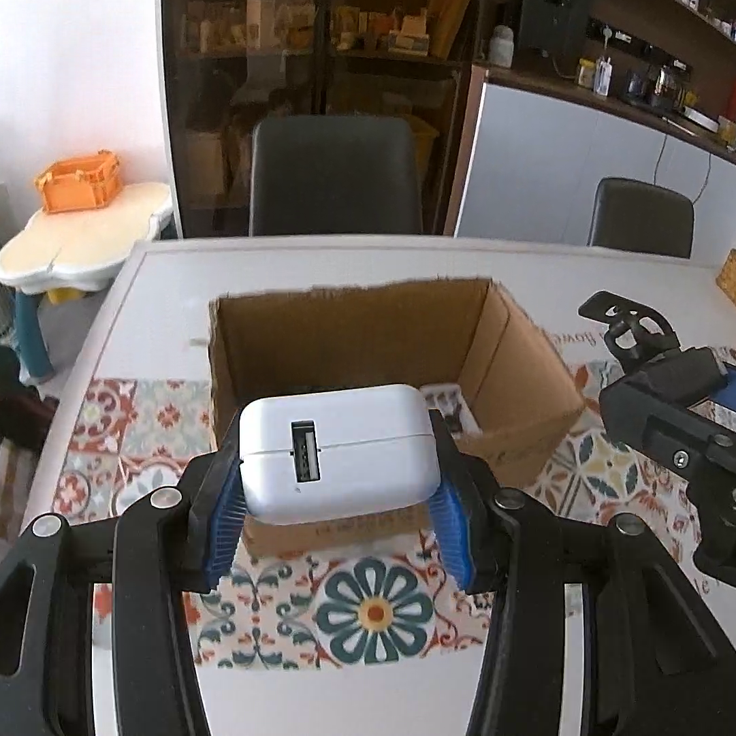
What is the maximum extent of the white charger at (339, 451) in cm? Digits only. 4.3
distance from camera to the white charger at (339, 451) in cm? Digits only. 8.6
